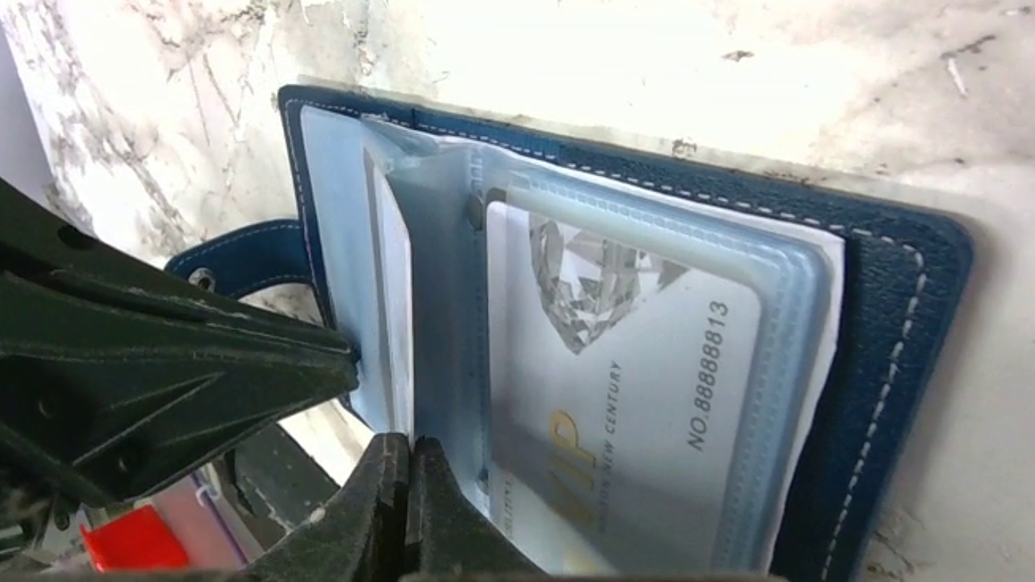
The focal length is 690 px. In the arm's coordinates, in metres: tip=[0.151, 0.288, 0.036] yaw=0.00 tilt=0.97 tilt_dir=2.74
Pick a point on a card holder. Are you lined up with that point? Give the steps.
Card holder: at (907, 248)
Spot straight below the gripper: (475, 421)
Error right in the picture ≈ 0.072 m
Error up in the picture ≈ 0.064 m
Picture right, in the arm's axes = (cos(yaw), sin(yaw)) = (cos(0.00), sin(0.00)) = (1.000, 0.000)
Picture up, in the arm's axes = (-sin(yaw), cos(yaw)) = (0.000, 1.000)
Move = error right · picture right + error up · picture up = 0.072 · (1.000, 0.000) + 0.064 · (0.000, 1.000) = (0.072, 0.064) m
Target = tip + move = (0.151, 0.288) + (0.072, 0.064) = (0.223, 0.352) m
Distance to move = √(0.072² + 0.064²) = 0.096 m
Lined up (within 0.02 m)? 0.096 ≥ 0.02, so no
